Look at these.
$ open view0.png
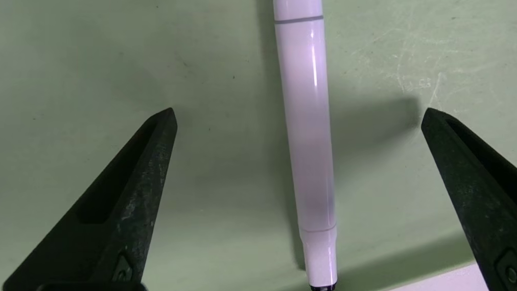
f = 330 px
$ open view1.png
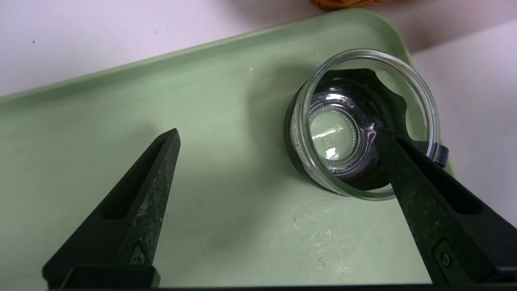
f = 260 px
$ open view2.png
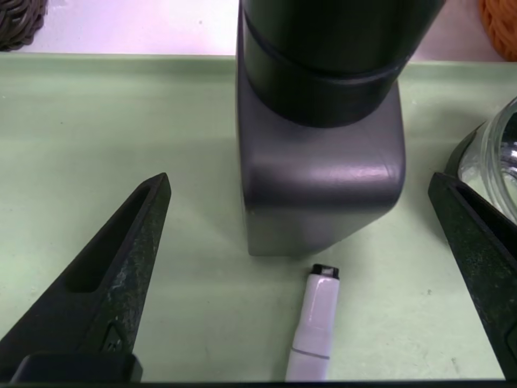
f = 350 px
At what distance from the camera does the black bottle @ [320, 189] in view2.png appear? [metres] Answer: 0.074
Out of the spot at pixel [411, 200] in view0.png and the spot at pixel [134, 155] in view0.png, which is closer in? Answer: spot at pixel [134, 155] in view0.png
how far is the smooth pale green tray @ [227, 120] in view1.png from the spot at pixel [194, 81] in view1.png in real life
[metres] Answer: 0.032
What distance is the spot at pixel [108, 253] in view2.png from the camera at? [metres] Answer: 0.087
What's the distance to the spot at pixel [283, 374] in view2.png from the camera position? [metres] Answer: 0.150
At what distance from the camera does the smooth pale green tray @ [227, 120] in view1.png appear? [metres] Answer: 0.164
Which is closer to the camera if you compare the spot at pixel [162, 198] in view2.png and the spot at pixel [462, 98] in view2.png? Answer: spot at pixel [162, 198] in view2.png
